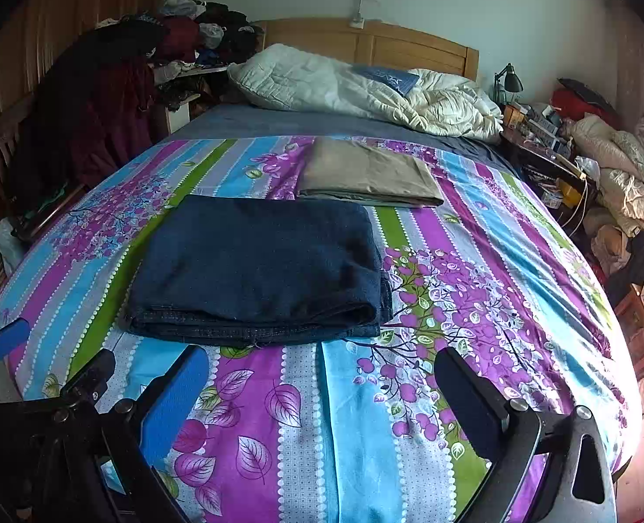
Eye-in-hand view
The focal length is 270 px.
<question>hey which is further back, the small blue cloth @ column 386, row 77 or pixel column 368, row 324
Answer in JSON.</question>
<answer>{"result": "small blue cloth @ column 386, row 77"}</answer>
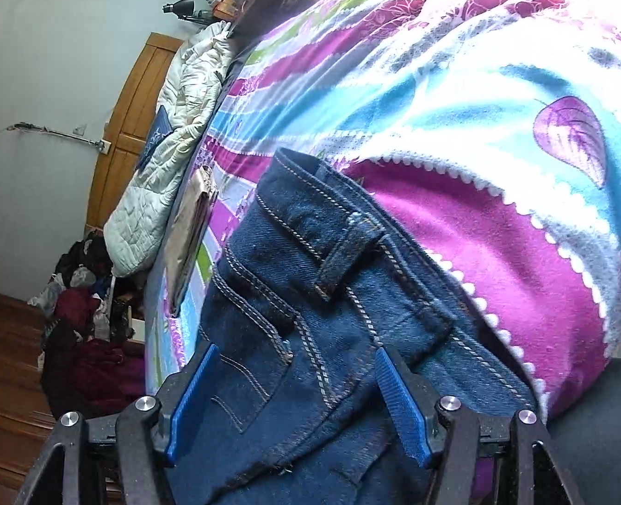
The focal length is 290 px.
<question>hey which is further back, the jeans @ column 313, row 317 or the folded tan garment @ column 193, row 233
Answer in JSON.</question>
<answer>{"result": "folded tan garment"}</answer>
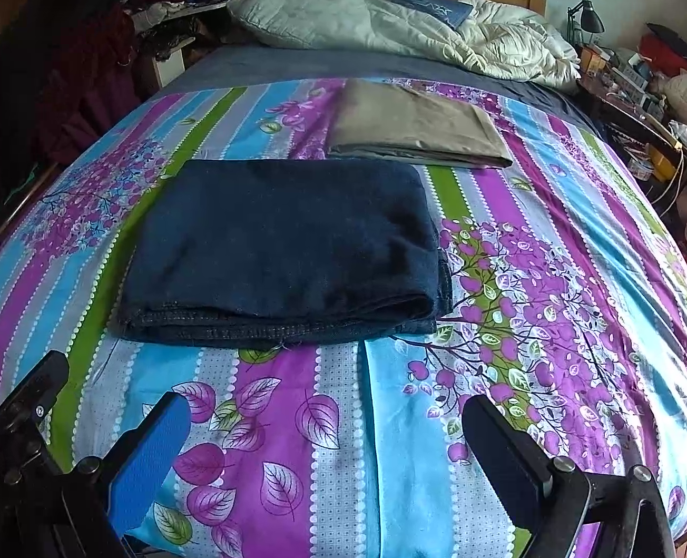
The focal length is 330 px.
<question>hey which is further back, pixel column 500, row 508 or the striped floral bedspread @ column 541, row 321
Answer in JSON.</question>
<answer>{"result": "striped floral bedspread @ column 541, row 321"}</answer>
